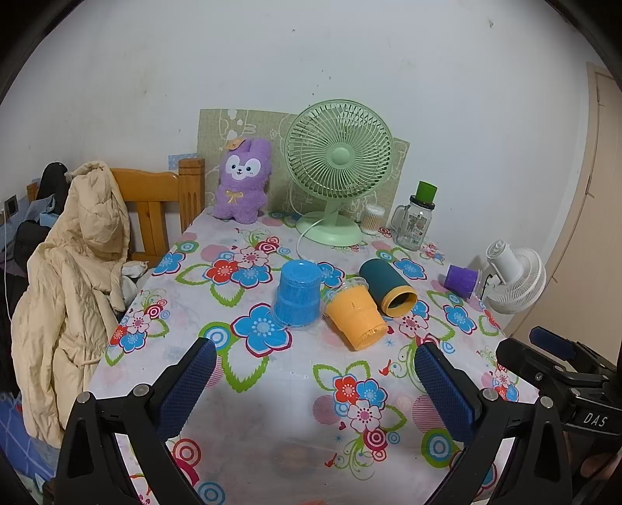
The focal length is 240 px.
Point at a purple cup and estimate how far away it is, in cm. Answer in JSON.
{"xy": [461, 280], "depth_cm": 45.3}
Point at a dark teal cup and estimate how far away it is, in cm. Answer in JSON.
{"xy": [387, 288], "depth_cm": 36.9}
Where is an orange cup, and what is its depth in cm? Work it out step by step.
Position in the image: (356, 315)
Edge pixels: (336, 327), (374, 302)
Size in the image = √((374 - 336)² + (327 - 302)²) = 45 px
True size ≈ 6.1 cm
Depth = focal length × true size / size in the image = 240 × 6.1 / 45 = 32.5 cm
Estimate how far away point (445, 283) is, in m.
0.48
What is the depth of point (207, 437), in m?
0.18
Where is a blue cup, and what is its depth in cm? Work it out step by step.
Position in the image: (299, 297)
Edge pixels: (296, 327), (301, 259)
Size in the image = √((301 - 296)² + (327 - 259)²) = 68 px
True size ≈ 9.4 cm
Depth = focal length × true size / size in the image = 240 × 9.4 / 68 = 33.2 cm
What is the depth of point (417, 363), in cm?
10.6
